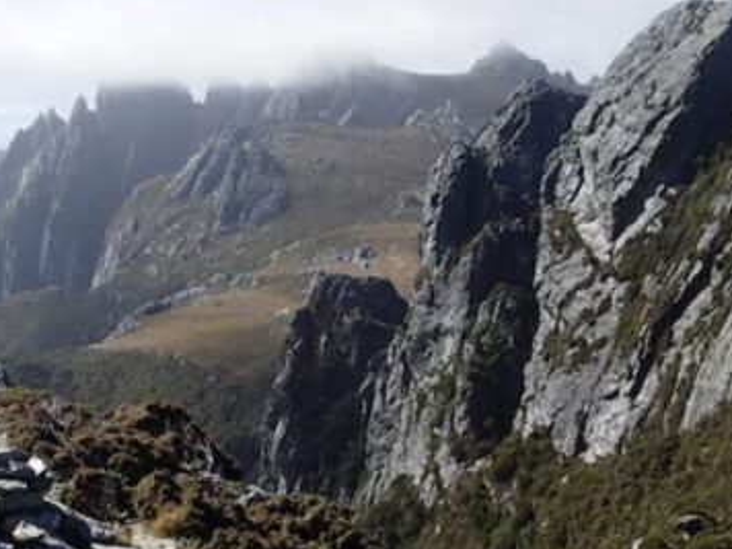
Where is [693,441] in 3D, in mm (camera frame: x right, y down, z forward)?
(23777, 12106, 78601)

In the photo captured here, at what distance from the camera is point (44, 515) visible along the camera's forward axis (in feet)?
43.8

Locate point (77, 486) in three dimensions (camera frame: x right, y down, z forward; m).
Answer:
(-4.76, 3.50, 17.99)

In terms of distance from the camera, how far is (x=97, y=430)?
22510 mm

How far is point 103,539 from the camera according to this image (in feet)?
51.5

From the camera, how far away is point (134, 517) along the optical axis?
1796 centimetres

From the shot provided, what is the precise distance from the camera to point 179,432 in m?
24.5

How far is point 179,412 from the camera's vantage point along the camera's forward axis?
2609cm

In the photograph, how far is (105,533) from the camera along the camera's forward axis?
16.0 meters

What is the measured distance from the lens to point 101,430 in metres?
22.4

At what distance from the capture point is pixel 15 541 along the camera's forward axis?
39.7 feet
